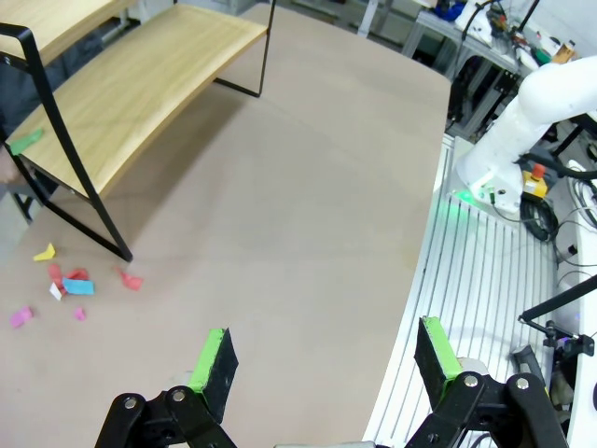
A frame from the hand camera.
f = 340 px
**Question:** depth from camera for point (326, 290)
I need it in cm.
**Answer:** 48.2 cm

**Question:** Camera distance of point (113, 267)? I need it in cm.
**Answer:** 43.3 cm

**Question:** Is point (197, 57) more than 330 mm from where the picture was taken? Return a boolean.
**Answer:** True

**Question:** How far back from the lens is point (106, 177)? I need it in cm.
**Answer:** 31.8 cm

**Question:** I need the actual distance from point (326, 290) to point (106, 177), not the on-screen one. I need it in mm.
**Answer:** 326 mm

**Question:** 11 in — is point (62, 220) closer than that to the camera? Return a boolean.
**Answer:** False

